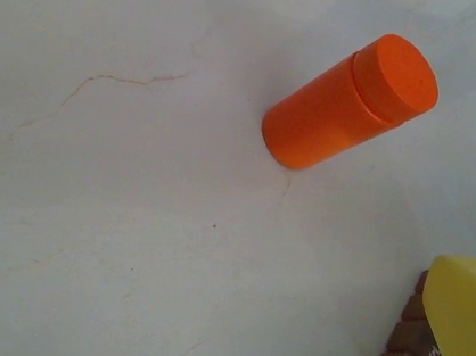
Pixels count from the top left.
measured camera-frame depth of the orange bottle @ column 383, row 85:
24.6 cm
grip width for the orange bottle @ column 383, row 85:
4.8 cm
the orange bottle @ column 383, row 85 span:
11.7 cm
